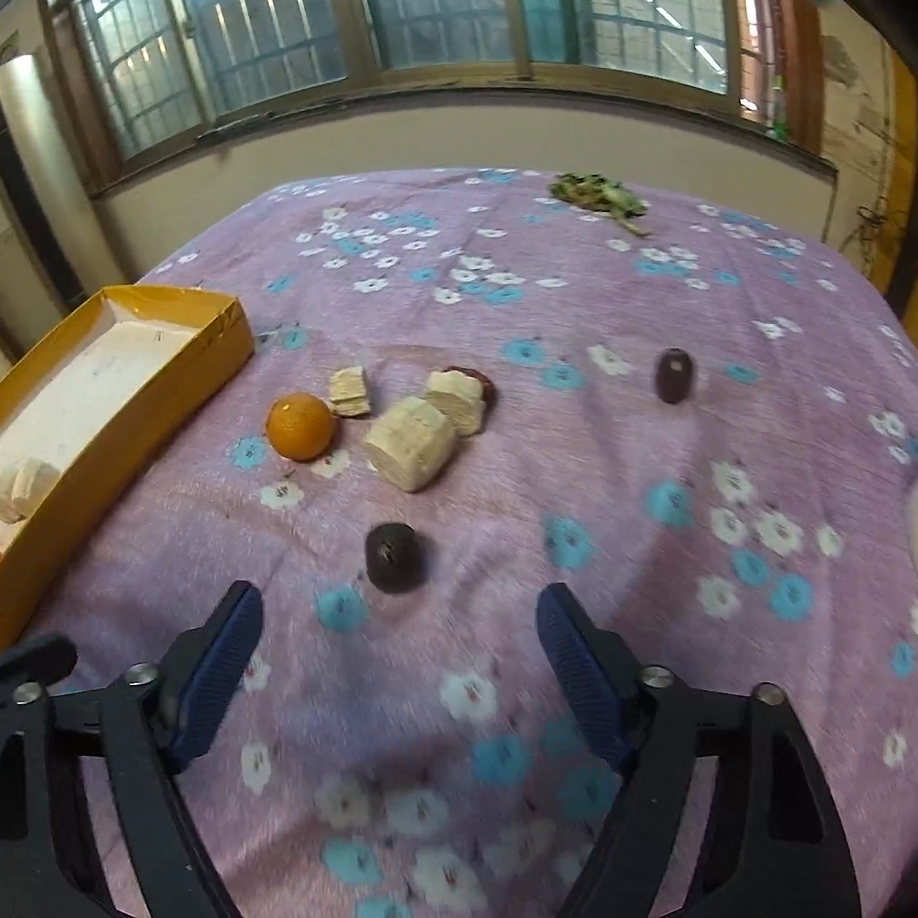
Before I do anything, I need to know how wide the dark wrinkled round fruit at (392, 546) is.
20 mm.
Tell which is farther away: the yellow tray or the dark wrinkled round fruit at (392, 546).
The yellow tray.
